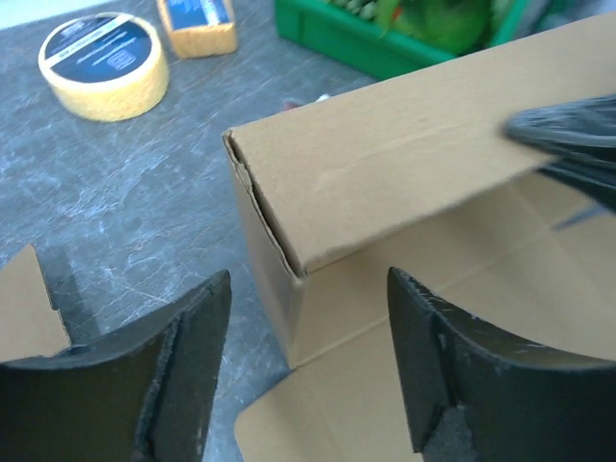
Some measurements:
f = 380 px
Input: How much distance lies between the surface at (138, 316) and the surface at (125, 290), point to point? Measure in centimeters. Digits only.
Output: 2.4
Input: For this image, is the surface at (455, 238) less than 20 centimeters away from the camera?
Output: No.
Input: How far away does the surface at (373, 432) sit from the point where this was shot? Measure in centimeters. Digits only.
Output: 25.1
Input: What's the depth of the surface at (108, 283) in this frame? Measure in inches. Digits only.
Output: 11.3
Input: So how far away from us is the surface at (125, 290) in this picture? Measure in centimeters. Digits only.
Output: 28.5
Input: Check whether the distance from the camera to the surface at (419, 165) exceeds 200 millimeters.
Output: No.
